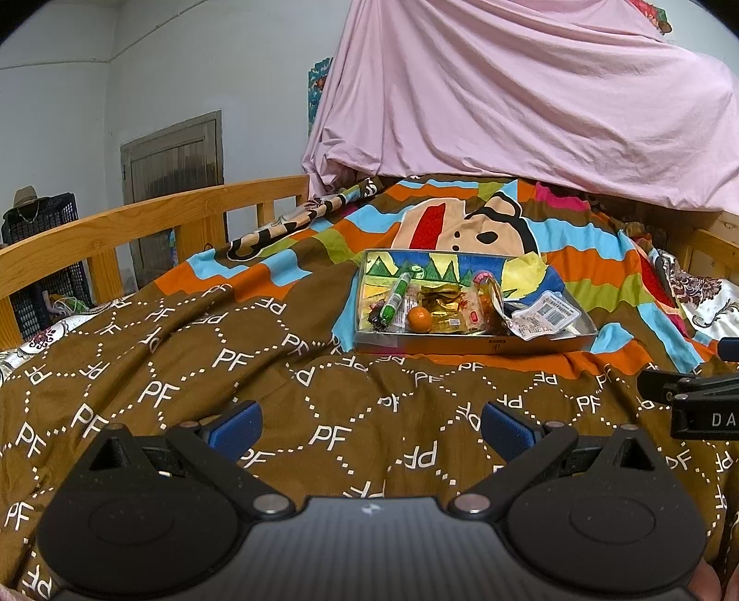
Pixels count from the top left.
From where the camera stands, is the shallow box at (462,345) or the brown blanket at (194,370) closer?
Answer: The brown blanket.
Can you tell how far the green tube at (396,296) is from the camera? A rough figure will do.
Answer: Roughly 44 centimetres.
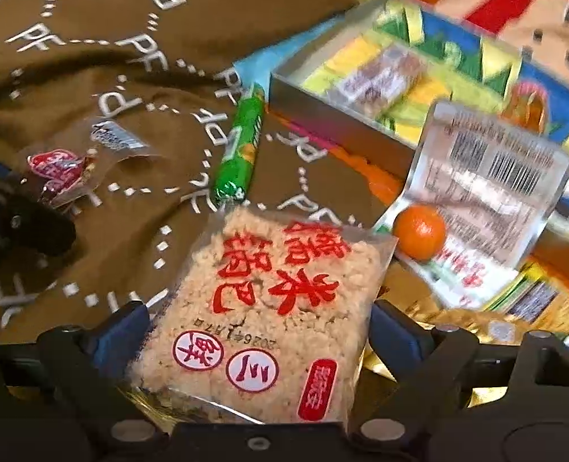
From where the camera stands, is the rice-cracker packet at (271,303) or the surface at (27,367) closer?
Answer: The surface at (27,367).
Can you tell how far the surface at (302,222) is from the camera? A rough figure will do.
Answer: Roughly 16 centimetres.
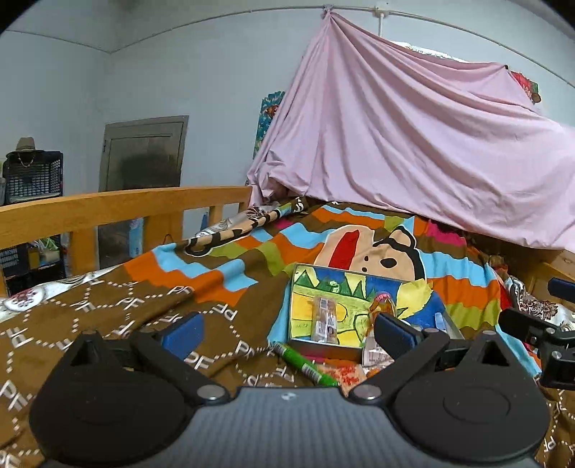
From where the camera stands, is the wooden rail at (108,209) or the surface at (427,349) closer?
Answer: The surface at (427,349).
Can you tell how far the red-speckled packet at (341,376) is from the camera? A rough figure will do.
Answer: Roughly 33 centimetres.
